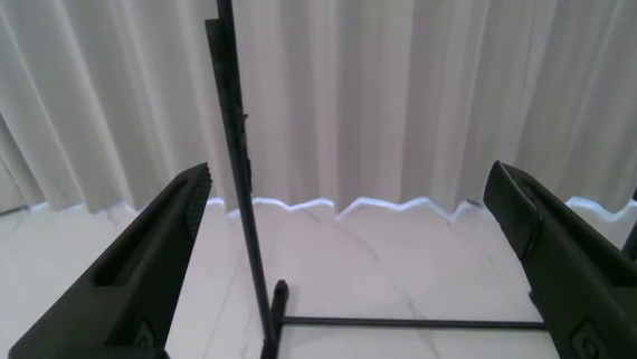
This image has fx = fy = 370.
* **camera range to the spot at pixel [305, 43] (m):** 1.147
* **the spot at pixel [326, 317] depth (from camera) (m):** 0.976
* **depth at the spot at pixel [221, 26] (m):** 0.477
